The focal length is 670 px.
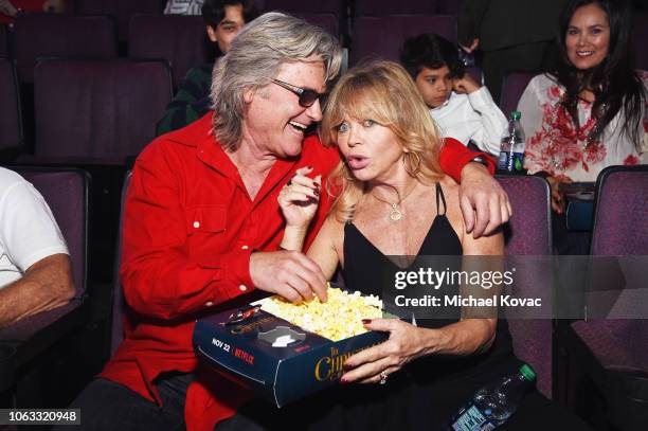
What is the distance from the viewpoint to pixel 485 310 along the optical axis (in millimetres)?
1564

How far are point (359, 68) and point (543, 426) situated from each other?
3.09 ft

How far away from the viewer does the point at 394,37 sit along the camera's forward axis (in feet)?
13.4

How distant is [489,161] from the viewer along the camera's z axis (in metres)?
1.76

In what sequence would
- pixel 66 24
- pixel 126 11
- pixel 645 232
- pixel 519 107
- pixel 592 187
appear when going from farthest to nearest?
pixel 126 11, pixel 66 24, pixel 519 107, pixel 592 187, pixel 645 232

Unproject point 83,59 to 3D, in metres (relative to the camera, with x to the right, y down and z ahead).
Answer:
(-1.19, -0.77, 3.31)

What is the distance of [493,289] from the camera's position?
5.11 feet

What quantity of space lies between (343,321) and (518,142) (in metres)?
1.90

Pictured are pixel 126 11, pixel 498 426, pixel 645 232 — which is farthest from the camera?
pixel 126 11

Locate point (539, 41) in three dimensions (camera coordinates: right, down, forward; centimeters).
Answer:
(122, -98, 379)

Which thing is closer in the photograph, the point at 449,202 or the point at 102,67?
the point at 449,202

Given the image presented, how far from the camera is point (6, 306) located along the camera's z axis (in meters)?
1.57

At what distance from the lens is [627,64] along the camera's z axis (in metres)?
2.80

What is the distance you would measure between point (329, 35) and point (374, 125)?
10.3 inches

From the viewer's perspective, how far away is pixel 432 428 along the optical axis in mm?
1484

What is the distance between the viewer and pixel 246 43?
1657 mm

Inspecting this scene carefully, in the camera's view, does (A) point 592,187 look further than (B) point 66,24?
No

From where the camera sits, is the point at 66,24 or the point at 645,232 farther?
the point at 66,24

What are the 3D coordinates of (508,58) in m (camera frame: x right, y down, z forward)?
(1.07, -0.91, 3.88)

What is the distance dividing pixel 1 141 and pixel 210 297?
2204 mm

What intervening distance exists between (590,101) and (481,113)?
0.48 meters

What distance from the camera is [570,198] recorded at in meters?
2.24

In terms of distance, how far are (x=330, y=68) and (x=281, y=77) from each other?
146 mm
